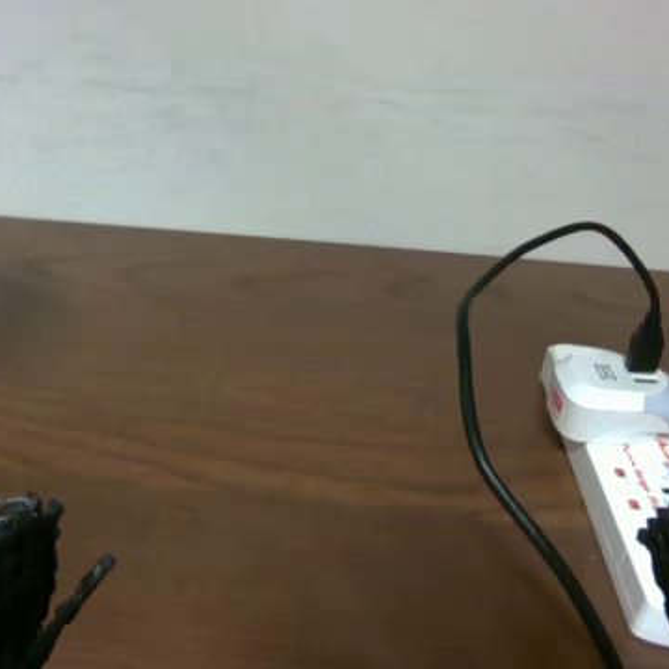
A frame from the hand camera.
The socket near <627, 472>, left of the hand or right of it? Answer in a sentence. -> I'm going with right.
How far in front of the tool tip does the socket near <627, 472> sit along the tool axis, ignoring sideways offset? A rough figure will do. Tell me briefly. -> The socket near <627, 472>: 0.18 metres.
